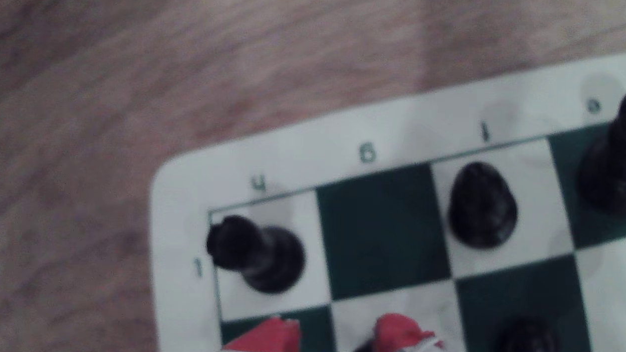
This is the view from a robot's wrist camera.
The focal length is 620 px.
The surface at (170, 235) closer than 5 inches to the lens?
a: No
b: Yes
a
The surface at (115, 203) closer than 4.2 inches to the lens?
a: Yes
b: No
b
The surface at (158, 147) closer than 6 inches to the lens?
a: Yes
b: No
b
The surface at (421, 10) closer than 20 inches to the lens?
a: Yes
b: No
a
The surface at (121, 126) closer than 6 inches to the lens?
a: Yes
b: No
b
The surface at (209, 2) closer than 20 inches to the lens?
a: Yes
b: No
a
